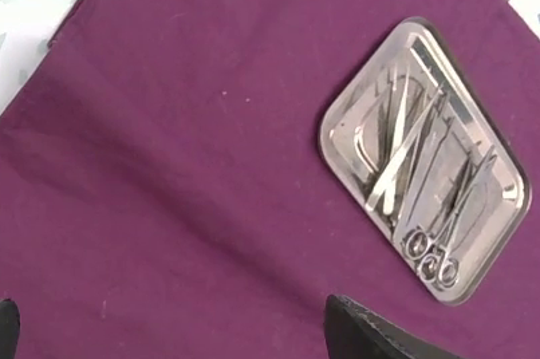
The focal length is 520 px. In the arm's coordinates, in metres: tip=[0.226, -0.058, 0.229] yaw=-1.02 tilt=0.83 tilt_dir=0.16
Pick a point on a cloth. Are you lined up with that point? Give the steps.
Cloth: at (152, 201)
Where the gripper would land if lowered straight down: (55, 228)
Gap right in the image ≈ 0.068 m
Gap up in the image ≈ 0.017 m
Image right, in the arm's axes = (cos(yaw), sin(yaw)) = (cos(-1.02), sin(-1.02)) = (0.523, -0.852)
Image up, in the arm's axes = (-sin(yaw), cos(yaw)) = (0.852, 0.523)
Move = gap right × image right + gap up × image up = 0.068 × (0.523, -0.852) + 0.017 × (0.852, 0.523) = (0.050, -0.049) m
Goal = tip + move = (0.226, -0.058) + (0.050, -0.049) = (0.276, -0.107) m
Distance to move = √(0.050² + (-0.049)²) = 0.070 m
Lined up (within 0.02 m)? 0.070 ≥ 0.02, so no
